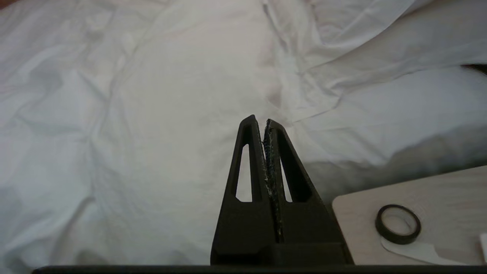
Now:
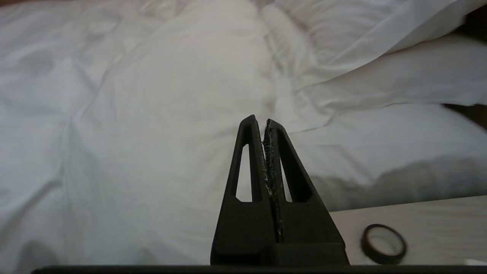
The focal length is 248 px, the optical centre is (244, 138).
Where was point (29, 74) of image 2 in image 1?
[42, 91]
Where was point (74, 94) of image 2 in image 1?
[87, 108]
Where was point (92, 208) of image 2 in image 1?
[125, 219]
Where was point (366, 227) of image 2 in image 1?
[380, 209]
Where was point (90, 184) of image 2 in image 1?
[119, 198]
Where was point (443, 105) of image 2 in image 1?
[461, 66]
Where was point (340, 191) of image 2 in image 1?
[354, 172]
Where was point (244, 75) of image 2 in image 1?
[245, 70]
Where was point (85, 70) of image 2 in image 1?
[92, 80]
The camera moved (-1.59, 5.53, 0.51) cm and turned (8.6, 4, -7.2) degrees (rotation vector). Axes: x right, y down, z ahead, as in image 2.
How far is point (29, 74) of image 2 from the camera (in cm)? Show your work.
Same point in image 1: (42, 91)
Lens distortion: small
Without the rotation = (42, 91) rotated by (-8.6, -4, 7.2) degrees = (23, 100)
Parallax in y = 100 - 74 = 26 px
Pixels from centre = 100 - 138 = -38 px
Depth = (focal length · move down - pixels from centre · move ahead) / parallax = (248 · 5.53 - (-38) · 0.51) / 26 = (1371.44 - (-19.38)) / 26 = 1390.82 / 26 = 53.5 cm
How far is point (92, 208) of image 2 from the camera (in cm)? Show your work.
Same point in image 1: (125, 219)
Lens distortion: small
Without the rotation = (125, 219) rotated by (-8.6, -4, 7.2) degrees = (82, 248)
Parallax in y = 248 - 208 = 40 px
Pixels from centre = 248 - 138 = 110 px
Depth = (focal length · move down - pixels from centre · move ahead) / parallax = (248 · 5.53 - 110 · 0.51) / 40 = (1371.44 - 56.1) / 40 = 1315.34 / 40 = 32.9 cm
